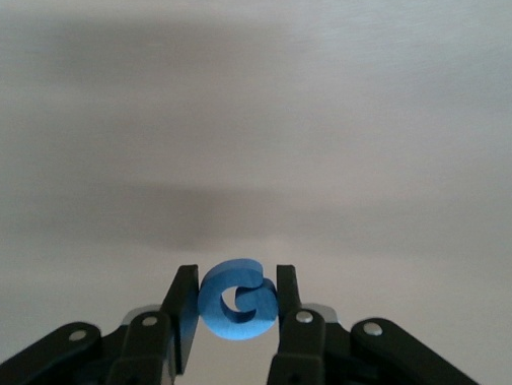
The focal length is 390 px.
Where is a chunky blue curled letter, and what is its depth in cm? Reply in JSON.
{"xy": [256, 301], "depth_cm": 15.0}
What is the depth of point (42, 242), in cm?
22.6
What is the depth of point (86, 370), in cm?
10.3
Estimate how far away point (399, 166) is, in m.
0.221
